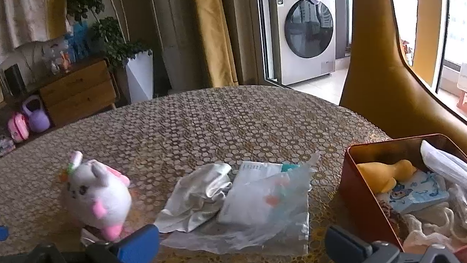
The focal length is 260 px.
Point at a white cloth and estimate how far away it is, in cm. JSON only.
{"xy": [197, 197], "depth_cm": 33.3}
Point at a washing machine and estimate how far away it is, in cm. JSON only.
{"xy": [303, 28], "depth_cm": 169.9}
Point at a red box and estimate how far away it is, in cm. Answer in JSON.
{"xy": [368, 216], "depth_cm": 25.8}
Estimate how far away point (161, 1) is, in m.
1.42
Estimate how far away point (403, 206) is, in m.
0.27
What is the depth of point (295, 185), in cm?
28.8
